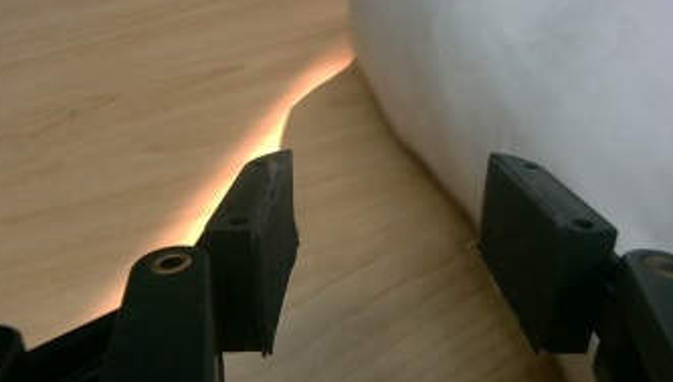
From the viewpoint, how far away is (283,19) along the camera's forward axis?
28.7cm

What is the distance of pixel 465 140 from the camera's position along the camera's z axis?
0.573 ft

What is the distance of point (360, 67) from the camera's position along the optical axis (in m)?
0.236

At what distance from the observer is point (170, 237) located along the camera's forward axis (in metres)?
0.178

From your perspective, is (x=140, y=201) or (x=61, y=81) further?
(x=61, y=81)

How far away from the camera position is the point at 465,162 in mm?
175

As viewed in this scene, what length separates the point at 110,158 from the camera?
0.692 feet

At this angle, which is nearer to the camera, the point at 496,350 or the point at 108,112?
the point at 496,350

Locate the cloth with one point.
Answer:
(589, 61)

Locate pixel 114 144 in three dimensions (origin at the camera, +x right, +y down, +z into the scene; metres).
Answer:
(-0.109, -0.023, 0.217)

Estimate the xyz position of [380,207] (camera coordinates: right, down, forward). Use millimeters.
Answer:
(18, 7, 181)

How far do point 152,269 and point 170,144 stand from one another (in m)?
0.156

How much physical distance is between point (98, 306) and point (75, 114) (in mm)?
123

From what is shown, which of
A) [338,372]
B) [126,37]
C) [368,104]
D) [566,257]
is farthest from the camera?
[126,37]

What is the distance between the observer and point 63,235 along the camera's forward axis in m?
0.183

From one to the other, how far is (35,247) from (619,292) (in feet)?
0.656

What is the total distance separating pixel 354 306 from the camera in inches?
6.07

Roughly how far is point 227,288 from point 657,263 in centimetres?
7.3
